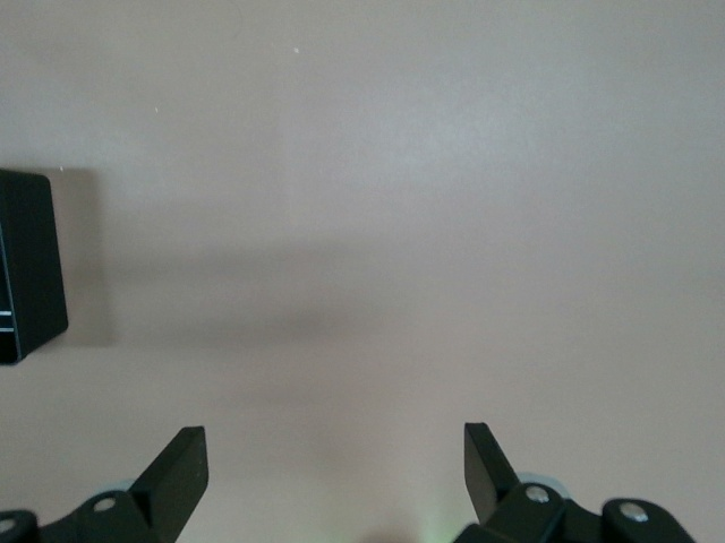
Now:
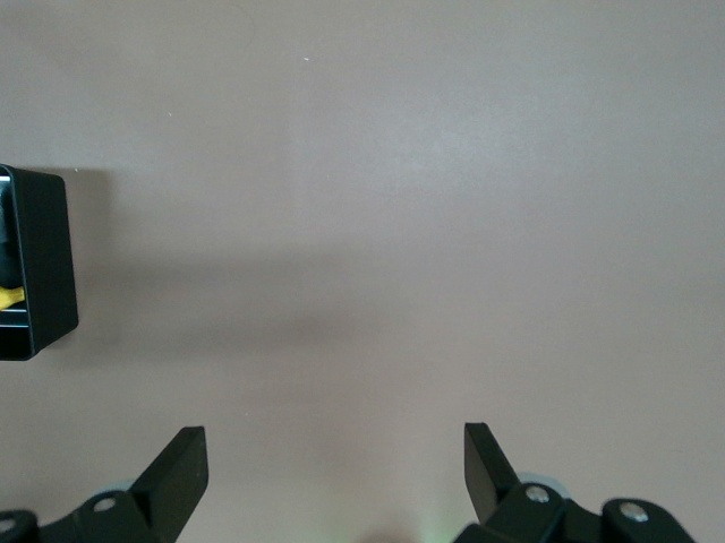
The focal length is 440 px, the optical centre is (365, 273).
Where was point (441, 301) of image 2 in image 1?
[438, 299]
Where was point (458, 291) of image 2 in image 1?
[456, 288]
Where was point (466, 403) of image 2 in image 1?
[465, 402]
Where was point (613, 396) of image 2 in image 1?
[615, 393]
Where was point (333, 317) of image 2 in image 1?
[328, 316]
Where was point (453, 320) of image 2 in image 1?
[451, 318]
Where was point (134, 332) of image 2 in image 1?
[125, 333]
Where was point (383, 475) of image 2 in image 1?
[382, 476]
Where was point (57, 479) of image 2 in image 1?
[50, 483]
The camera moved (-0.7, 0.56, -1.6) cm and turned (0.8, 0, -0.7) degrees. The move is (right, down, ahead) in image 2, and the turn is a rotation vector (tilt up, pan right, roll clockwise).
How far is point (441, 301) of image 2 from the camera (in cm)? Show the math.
Match in image 1: (438, 299)
Lens distortion: small
Corrected for the turn = (438, 299) rotated by (-0.8, 0, 0.7) degrees = (438, 306)
Disparity in y = 306 − 301 = 5 px, too small to triangulate
Depth ≈ 62.7 cm
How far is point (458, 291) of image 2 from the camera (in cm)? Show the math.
Match in image 1: (456, 288)
Lens distortion: small
Corrected for the turn = (456, 288) rotated by (-0.8, 0, 0.7) degrees = (456, 295)
Disparity in y = 295 − 291 = 4 px, too small to triangulate
Depth ≈ 62.3 cm
